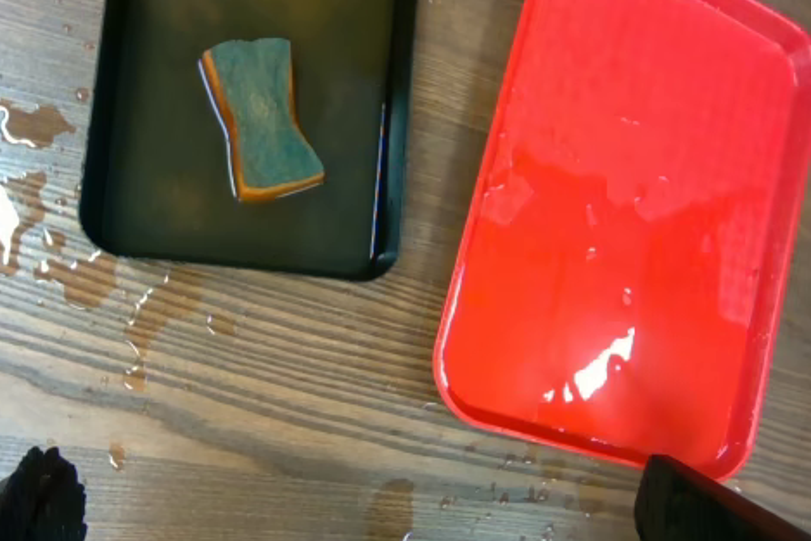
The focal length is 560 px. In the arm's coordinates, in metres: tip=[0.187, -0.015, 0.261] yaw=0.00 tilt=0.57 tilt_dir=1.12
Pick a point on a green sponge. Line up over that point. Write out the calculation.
Green sponge: pixel (275, 165)
Spot straight below the gripper: (243, 361)
Offset right in the image ≈ 0.015 m
Offset up in the image ≈ 0.121 m
Image right, in the arm's axes = (cos(yaw), sin(yaw)) = (cos(0.00), sin(0.00)) = (1.000, 0.000)
Image up, in the arm's axes = (-sin(yaw), cos(yaw)) = (0.000, 1.000)
Move = offset right × image right + offset up × image up = 0.015 × (1.000, 0.000) + 0.121 × (0.000, 1.000) = (0.015, 0.121) m
New position = tip + move = (0.187, -0.015) + (0.015, 0.121) = (0.202, 0.106) m
Length of the move = √(0.015² + 0.121²) = 0.122 m
Lined up before moving (within 0.02 m)? 0.122 ≥ 0.02, so no
